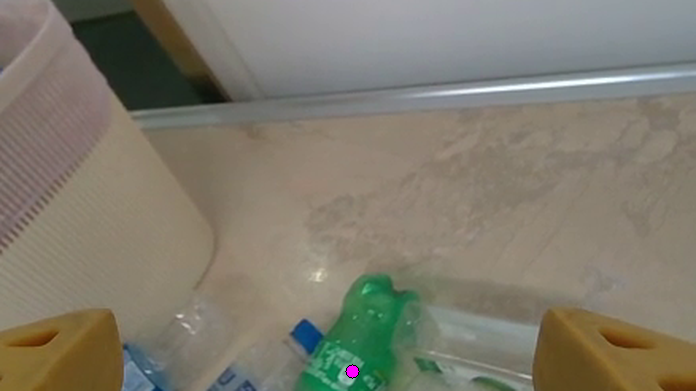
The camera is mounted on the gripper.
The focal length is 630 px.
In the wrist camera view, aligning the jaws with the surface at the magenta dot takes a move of 17 mm to the right and 295 mm down.
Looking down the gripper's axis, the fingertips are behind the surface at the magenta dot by 248 mm.
